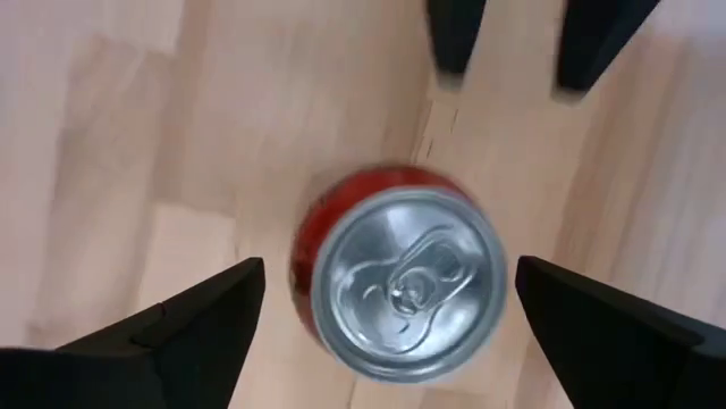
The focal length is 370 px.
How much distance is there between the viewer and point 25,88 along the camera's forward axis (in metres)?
0.178

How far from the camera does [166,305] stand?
2.93 inches

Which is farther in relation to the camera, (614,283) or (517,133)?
(614,283)

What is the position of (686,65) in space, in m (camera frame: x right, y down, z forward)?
(0.210, -0.091, 0.236)

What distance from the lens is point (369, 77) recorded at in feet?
0.669

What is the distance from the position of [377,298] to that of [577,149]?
198 millimetres

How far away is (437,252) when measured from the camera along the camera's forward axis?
0.311 ft

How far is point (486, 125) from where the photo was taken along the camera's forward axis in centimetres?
21.9

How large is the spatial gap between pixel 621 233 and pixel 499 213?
3.57 inches

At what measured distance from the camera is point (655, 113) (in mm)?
237

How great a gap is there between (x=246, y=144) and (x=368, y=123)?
0.067m

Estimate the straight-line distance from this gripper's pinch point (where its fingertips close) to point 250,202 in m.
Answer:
0.119

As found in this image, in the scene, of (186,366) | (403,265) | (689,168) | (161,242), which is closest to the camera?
(186,366)

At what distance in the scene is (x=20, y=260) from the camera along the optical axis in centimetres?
18.7

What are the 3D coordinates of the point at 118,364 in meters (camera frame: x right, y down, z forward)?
(-0.034, 0.022, 0.052)

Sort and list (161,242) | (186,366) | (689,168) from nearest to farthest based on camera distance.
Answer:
1. (186,366)
2. (161,242)
3. (689,168)

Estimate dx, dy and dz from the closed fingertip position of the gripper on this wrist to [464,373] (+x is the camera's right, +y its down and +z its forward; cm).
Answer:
(5.6, 8.9, 12.9)

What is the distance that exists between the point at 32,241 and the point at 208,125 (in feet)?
0.350

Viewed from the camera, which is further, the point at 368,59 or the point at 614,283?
the point at 614,283

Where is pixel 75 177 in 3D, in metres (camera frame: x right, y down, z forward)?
(-0.146, -0.015, 0.186)

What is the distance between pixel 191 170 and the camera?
0.195 m

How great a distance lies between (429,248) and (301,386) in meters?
0.169

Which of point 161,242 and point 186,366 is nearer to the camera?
point 186,366

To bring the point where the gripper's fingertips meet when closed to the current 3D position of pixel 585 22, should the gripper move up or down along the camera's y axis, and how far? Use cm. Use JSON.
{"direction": "up", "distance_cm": 7.4}

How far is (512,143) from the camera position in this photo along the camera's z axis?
22.3cm

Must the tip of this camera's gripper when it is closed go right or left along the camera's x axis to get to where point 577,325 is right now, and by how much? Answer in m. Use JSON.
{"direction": "right", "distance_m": 0.037}

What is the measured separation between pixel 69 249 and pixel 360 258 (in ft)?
0.590
